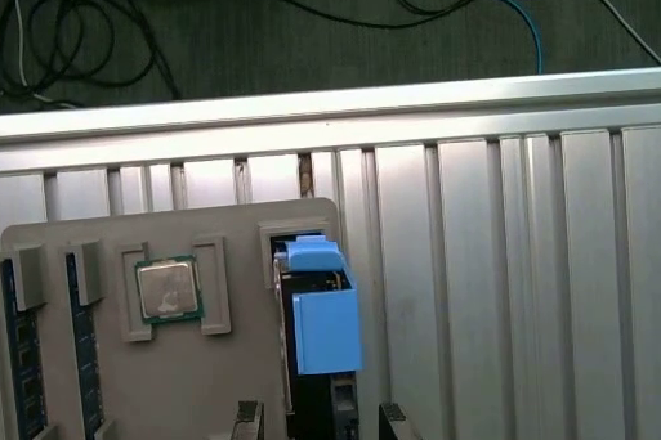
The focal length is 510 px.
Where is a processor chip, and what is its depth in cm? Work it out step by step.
Location: (168, 281)
Edges: (165, 258), (172, 320)
Span in the image = √((172 - 165)² + (320 - 258)²) = 62 px
True span ≈ 3.7 cm
Distance from the camera = focal length · true span / span in the image = 510 · 3.7 / 62 = 30.4 cm
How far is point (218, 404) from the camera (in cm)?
31.8
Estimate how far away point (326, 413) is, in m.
0.168
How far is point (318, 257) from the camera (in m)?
0.156
